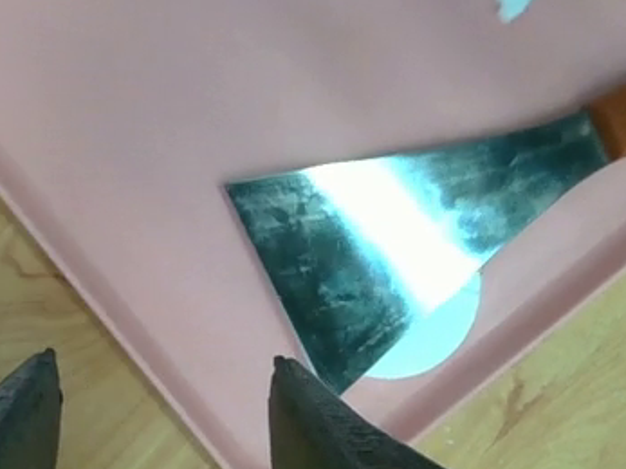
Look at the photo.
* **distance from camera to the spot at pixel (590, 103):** 0.29 m
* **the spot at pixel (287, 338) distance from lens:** 0.28 m
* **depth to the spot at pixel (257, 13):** 0.27 m
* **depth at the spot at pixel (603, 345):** 0.31 m
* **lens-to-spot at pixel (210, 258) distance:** 0.27 m
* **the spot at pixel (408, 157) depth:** 0.28 m
